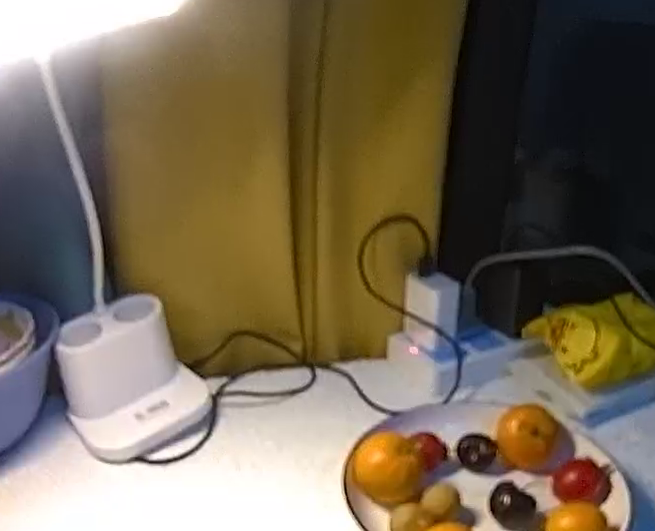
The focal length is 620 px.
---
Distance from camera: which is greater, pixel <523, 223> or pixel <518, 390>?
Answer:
pixel <523, 223>
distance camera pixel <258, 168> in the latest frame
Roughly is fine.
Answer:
approx. 445 millimeters
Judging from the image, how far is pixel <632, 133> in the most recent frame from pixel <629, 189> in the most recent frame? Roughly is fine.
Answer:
approx. 71 millimeters
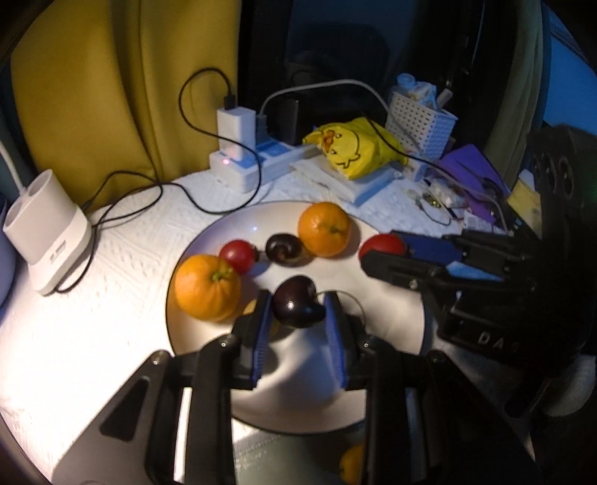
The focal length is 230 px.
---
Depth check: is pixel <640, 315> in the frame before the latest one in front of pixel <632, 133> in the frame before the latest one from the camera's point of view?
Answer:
yes
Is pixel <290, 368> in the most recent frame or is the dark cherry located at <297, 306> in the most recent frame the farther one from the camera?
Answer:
pixel <290, 368> in the most recent frame
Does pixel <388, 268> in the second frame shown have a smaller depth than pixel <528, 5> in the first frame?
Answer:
yes
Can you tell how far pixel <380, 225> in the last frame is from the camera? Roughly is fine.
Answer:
approx. 240 millimeters
